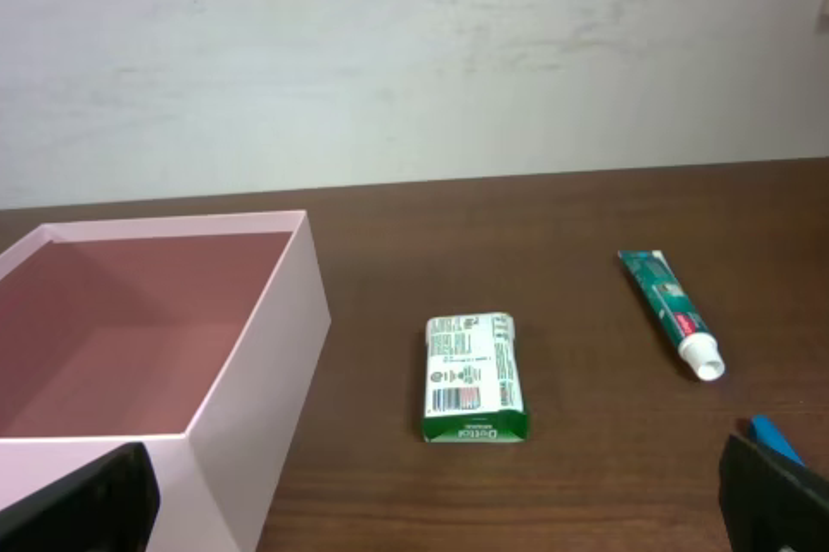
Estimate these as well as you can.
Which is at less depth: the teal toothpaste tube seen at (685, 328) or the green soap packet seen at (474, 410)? green soap packet
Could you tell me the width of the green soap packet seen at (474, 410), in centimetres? 5.1
